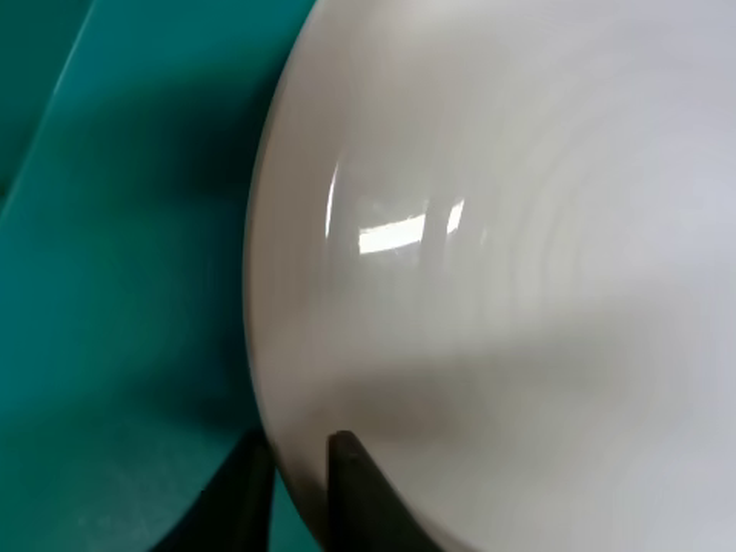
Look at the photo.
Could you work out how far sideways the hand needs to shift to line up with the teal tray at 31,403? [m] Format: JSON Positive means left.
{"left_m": 0.057}
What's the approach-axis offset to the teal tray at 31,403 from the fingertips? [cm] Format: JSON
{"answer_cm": 1.2}
